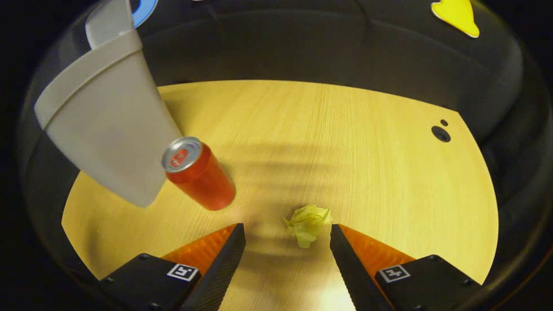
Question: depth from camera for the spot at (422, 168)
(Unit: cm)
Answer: roughly 24.5 cm

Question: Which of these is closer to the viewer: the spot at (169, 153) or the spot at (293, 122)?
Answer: the spot at (169, 153)

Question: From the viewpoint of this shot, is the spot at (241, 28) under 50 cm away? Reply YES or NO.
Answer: YES

